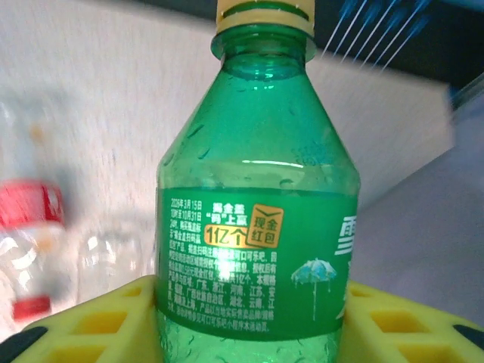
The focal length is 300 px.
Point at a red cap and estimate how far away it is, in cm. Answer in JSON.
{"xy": [27, 308], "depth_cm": 27.0}
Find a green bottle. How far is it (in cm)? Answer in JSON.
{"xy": [259, 179], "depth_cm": 6.1}
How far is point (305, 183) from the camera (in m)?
0.06
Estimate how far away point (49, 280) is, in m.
0.30
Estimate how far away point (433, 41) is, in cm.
45.2
